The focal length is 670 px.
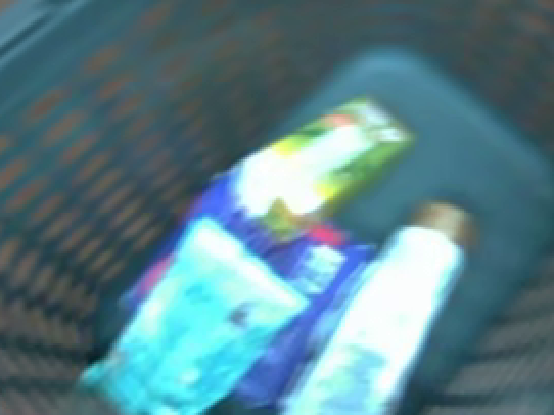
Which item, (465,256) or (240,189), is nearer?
(240,189)

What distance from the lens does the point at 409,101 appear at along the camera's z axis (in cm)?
55.6

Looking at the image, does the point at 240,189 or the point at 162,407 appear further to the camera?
the point at 240,189

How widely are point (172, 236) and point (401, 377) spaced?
18.6 centimetres

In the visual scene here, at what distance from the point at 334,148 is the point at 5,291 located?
0.226 metres

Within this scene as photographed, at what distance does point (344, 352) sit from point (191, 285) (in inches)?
4.49

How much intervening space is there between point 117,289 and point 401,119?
0.861ft

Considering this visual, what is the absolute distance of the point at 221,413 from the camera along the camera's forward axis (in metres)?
0.474

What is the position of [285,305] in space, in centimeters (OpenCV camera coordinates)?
(0.6, 6.1, 41.9)

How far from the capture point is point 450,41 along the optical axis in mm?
535

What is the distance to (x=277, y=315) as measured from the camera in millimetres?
419

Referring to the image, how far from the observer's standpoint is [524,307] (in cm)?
44.5

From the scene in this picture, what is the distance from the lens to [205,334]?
426 mm

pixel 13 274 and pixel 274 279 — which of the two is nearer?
pixel 13 274

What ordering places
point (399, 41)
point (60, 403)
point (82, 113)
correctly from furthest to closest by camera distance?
point (399, 41) > point (60, 403) > point (82, 113)

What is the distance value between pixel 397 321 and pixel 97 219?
21.0 centimetres

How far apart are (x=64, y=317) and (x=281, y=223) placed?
0.153 meters

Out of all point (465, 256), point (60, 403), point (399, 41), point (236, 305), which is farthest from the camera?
point (399, 41)

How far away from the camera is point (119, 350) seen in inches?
17.31

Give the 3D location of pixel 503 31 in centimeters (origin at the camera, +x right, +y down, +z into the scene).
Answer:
(17.1, -13.2, 48.3)

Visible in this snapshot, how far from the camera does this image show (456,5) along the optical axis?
50.1 cm

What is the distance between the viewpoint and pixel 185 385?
42.4cm

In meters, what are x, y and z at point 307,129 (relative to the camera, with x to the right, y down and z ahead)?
(0.023, -0.055, 0.473)
